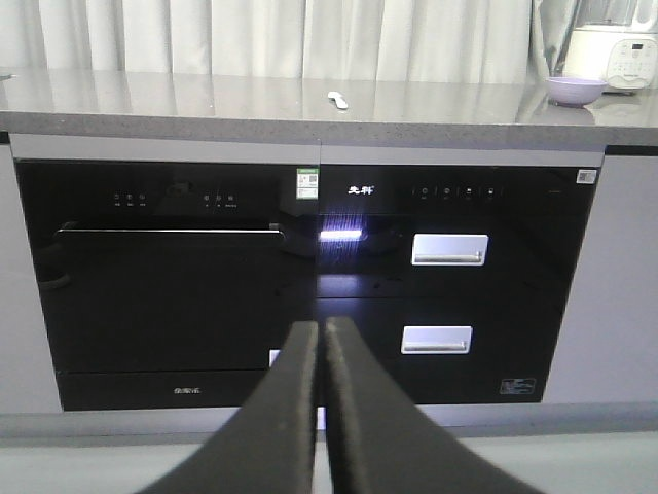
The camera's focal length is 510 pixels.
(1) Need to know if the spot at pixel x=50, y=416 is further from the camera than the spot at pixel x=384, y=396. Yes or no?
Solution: yes
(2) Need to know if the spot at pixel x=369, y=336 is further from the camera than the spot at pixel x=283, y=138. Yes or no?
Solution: yes
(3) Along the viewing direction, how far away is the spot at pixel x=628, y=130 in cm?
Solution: approx. 102.0 centimeters
